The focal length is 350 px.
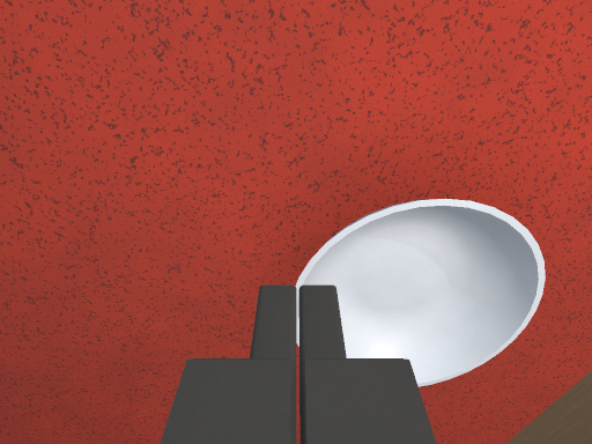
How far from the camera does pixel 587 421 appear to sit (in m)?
1.897

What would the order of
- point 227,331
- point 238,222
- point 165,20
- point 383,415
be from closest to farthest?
point 383,415 < point 165,20 < point 238,222 < point 227,331

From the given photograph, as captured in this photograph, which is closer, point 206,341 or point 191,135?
point 191,135

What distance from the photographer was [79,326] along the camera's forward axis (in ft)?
0.660

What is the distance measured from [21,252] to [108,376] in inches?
3.91

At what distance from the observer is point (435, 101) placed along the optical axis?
0.474 feet

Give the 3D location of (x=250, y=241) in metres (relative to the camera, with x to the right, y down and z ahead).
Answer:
(-0.023, 0.010, 0.176)

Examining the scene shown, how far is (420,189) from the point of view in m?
0.165

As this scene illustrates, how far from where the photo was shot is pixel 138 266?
0.181 metres

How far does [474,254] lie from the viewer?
0.176m

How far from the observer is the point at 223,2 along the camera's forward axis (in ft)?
0.408

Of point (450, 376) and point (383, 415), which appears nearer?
point (383, 415)

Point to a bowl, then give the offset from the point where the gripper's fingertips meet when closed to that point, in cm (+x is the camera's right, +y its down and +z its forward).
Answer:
(431,285), offset (7.4, 1.4, 9.3)

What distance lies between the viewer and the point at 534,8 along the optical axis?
0.423 feet

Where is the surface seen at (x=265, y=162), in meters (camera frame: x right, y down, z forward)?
(-0.014, -0.027, 0.155)

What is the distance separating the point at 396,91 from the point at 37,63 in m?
0.140

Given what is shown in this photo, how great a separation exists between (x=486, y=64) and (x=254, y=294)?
0.503 ft

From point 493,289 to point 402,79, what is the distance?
0.382 ft
